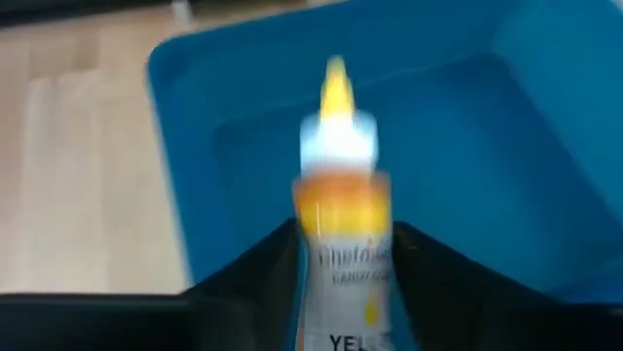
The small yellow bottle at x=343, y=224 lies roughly 1.9 centimeters from the fingertips.
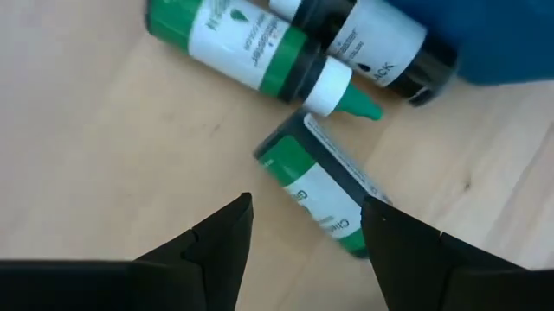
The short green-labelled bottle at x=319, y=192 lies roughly 2.4 centimeters from the fingertips.
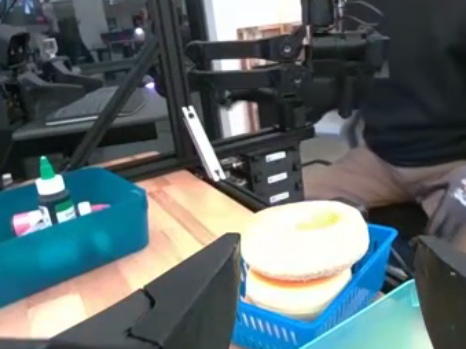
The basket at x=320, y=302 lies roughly 22.6 centimeters from the fingertips.
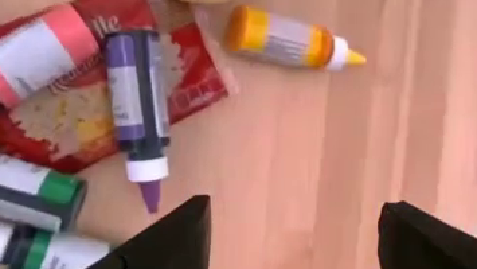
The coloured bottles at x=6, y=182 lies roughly 21.1 centimeters from the fingertips.
